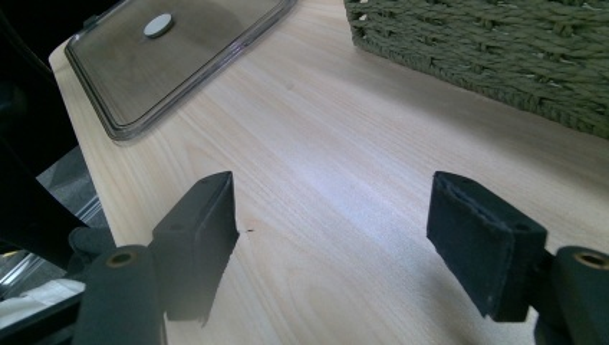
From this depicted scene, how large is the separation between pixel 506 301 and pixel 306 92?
0.164 meters

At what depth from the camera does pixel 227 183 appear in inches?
3.69

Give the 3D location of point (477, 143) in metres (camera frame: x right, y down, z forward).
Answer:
(0.081, -0.013, 0.145)

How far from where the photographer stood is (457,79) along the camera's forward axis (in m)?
0.162

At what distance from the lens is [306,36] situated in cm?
24.1

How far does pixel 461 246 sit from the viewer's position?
3.21 inches

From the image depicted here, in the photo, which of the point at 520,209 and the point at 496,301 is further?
the point at 520,209

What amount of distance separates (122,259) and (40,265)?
1.484 metres

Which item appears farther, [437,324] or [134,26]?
[134,26]

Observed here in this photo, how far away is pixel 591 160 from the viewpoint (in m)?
0.124

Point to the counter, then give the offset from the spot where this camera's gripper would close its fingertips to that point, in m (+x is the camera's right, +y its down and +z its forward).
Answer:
[323, 144], offset (0.002, -0.022, 0.065)

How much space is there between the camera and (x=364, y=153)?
0.538 feet

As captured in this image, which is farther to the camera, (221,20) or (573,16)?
(221,20)

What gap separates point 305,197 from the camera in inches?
6.38

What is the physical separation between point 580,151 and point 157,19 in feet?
1.291

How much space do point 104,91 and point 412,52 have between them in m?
0.293

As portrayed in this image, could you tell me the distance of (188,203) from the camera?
8.0 cm

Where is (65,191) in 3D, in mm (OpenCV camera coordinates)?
(-1048, 91, 1359)
